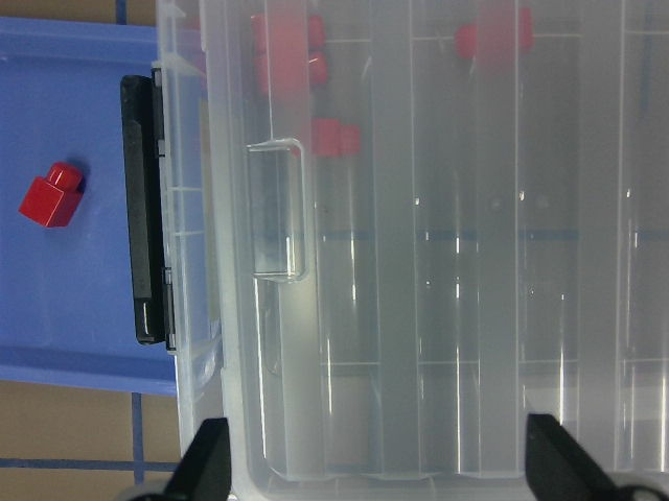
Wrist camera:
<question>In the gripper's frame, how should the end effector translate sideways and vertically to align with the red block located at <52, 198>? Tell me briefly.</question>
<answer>It's 26.6 centimetres left and 7.6 centimetres up.</answer>
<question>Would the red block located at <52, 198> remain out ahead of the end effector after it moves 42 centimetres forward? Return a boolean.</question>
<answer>false</answer>
